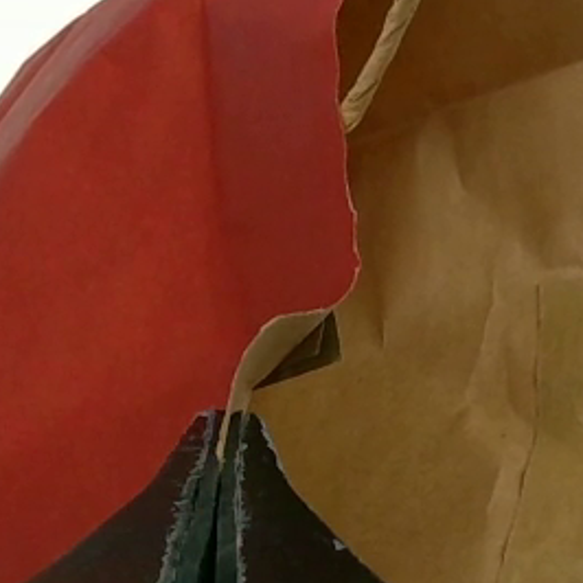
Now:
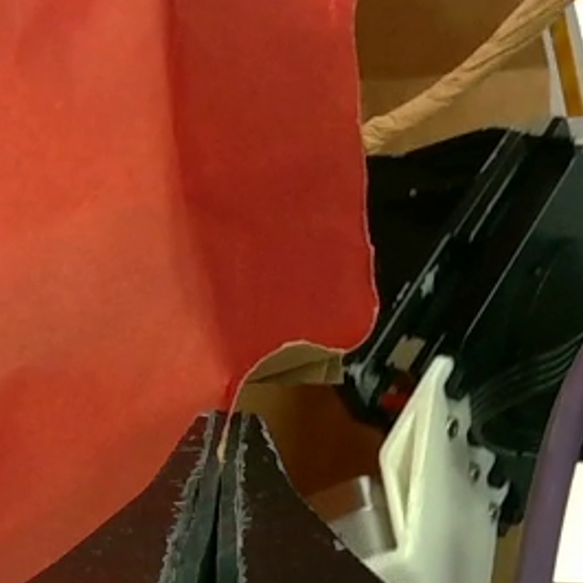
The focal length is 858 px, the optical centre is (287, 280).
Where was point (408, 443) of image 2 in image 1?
moved
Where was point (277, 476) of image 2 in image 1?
on the gripper
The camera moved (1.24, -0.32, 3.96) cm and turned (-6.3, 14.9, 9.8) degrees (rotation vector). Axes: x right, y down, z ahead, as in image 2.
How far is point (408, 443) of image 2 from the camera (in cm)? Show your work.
In image 1: it moved, so can't triangulate
Depth by eye ~ 18.8 cm
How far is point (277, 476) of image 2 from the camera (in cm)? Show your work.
In image 1: it moves with the camera, so can't triangulate
Depth by eye ~ 11.0 cm
